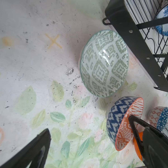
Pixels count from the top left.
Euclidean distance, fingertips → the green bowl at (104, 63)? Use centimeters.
16.4 cm.
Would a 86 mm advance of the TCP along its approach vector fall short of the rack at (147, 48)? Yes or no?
Yes.
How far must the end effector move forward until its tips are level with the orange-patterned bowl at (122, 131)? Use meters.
0.102 m.
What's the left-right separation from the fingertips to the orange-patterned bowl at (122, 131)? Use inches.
Right 2.7 in.
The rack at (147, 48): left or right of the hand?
Right.
